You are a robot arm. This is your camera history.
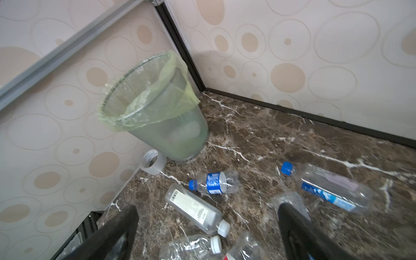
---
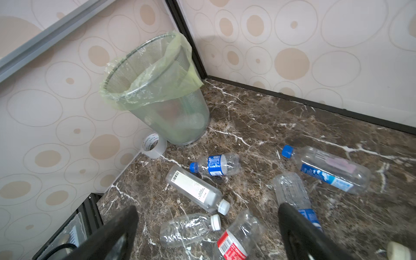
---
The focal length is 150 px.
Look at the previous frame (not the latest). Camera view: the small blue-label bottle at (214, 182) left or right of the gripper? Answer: Right
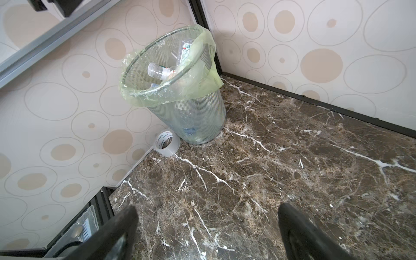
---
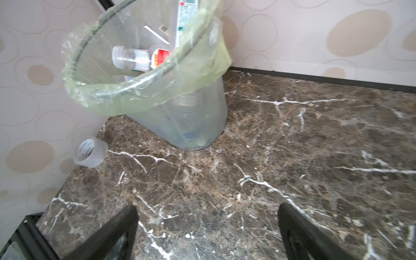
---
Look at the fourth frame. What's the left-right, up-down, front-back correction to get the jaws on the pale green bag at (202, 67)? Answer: 0.4 cm to the left; 6.7 cm up; 16.0 cm forward
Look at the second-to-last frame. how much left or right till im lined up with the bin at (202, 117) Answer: 1.0 cm to the left
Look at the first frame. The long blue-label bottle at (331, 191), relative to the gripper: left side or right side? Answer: Right
